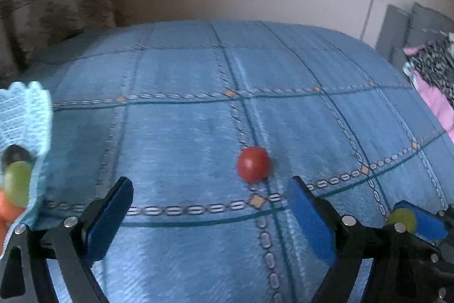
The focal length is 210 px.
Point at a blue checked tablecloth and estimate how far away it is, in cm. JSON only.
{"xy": [184, 124], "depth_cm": 19.8}
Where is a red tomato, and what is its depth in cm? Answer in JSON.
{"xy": [254, 164], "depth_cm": 14.8}
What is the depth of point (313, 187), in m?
0.153
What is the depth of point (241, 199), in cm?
14.8
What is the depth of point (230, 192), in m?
0.153
